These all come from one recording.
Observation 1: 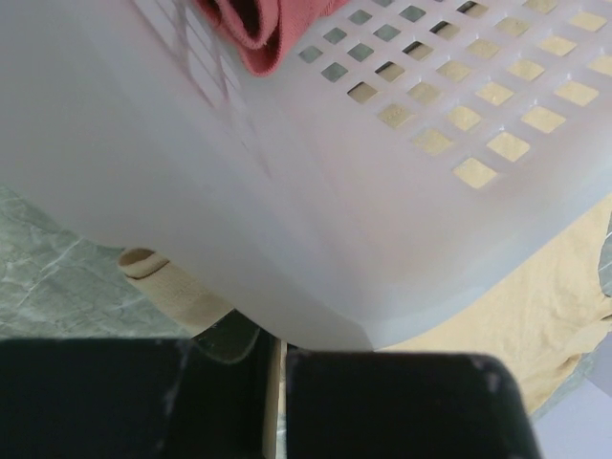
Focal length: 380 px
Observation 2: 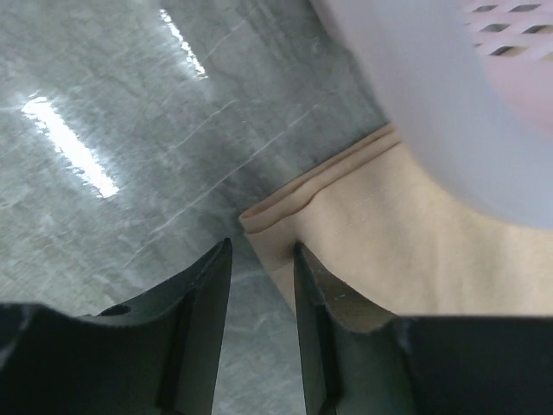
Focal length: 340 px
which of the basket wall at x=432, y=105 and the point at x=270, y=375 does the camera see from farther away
The point at x=270, y=375.
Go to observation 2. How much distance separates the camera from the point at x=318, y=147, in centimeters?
~14.9 centimetres.
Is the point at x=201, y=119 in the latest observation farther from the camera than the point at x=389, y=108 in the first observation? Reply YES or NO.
YES.
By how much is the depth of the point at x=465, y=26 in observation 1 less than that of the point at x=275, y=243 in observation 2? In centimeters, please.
3.3 centimetres.
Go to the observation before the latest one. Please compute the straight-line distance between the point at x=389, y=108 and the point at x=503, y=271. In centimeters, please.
~5.8 centimetres.
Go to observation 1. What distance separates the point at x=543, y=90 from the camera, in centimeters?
~10.2 centimetres.
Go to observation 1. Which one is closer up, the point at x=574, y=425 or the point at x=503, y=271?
The point at x=503, y=271.
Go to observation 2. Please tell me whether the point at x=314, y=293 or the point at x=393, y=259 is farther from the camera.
The point at x=393, y=259.
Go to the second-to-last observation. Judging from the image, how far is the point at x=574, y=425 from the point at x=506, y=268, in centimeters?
~94.7 centimetres.
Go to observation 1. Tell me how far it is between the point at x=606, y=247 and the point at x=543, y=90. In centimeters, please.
~41.1 centimetres.
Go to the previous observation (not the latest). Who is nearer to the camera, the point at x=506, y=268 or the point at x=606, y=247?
The point at x=506, y=268.
